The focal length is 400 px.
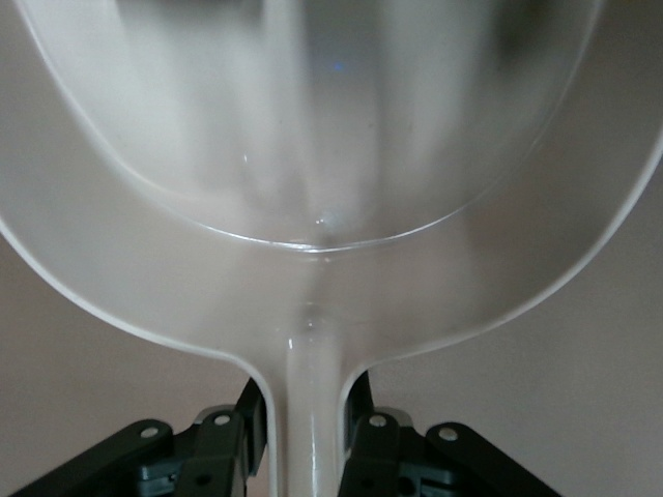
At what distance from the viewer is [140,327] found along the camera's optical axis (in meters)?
0.127

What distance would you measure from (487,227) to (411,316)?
0.047 m

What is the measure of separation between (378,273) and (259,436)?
0.245 ft

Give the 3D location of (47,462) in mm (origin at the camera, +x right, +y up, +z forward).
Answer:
(-189, -138, 262)

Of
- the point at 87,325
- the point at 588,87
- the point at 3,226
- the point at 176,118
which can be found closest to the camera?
the point at 3,226

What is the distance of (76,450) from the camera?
0.257 m

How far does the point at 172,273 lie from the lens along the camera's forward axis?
0.149 metres

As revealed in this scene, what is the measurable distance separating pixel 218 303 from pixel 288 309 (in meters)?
0.026

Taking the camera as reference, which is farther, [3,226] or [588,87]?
[588,87]

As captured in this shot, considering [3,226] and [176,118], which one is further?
[176,118]

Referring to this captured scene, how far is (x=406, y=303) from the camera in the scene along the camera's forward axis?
14.9 cm

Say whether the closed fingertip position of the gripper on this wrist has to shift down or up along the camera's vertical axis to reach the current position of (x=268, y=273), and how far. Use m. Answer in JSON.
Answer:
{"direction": "up", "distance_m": 0.054}

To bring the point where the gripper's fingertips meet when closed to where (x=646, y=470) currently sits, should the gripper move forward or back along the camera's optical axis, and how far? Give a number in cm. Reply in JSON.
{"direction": "forward", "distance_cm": 8.9}

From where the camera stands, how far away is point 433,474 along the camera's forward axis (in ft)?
0.345

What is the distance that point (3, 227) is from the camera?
11.3cm

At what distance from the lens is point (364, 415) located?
12.2 cm

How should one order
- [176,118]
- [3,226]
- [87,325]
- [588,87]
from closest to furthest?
[3,226] < [588,87] < [176,118] < [87,325]

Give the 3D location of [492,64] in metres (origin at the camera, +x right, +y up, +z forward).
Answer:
(0.058, 0.069, 0.146)

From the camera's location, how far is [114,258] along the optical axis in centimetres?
13.8

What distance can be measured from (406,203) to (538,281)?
61 mm

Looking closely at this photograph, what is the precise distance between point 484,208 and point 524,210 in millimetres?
17

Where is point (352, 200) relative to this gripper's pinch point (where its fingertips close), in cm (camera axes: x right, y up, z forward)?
(1.8, 8.4, 0.6)

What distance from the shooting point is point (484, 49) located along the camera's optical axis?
144mm

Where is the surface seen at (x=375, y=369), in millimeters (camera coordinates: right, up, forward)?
(22, -64, 221)

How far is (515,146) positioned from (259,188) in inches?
4.06

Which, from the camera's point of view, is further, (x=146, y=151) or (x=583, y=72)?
(x=146, y=151)

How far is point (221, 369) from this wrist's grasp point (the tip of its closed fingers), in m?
0.080
